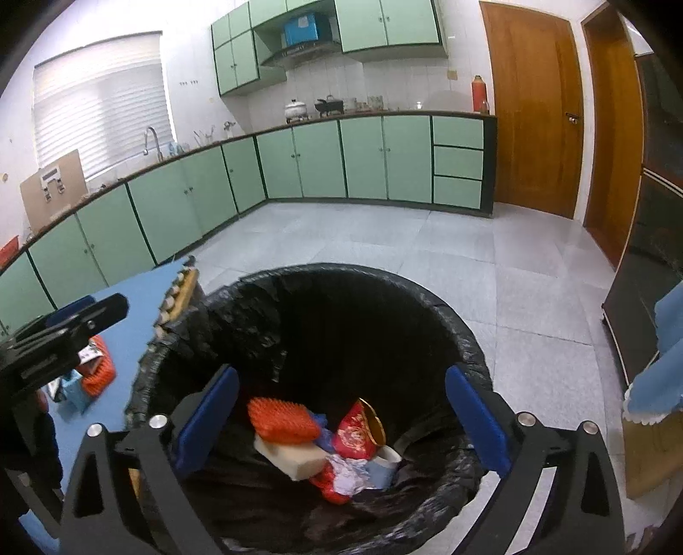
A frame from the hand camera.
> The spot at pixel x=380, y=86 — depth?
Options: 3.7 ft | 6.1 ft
6.1 ft
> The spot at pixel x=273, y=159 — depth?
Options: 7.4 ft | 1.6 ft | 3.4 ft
7.4 ft
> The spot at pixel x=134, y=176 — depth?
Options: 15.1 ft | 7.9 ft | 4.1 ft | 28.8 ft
4.1 ft
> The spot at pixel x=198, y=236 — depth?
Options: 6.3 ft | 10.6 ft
6.3 ft
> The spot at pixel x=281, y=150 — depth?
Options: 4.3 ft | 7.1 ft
7.1 ft
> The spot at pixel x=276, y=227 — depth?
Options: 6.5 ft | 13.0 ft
6.5 ft
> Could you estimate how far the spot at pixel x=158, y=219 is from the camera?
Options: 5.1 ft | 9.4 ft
5.1 ft
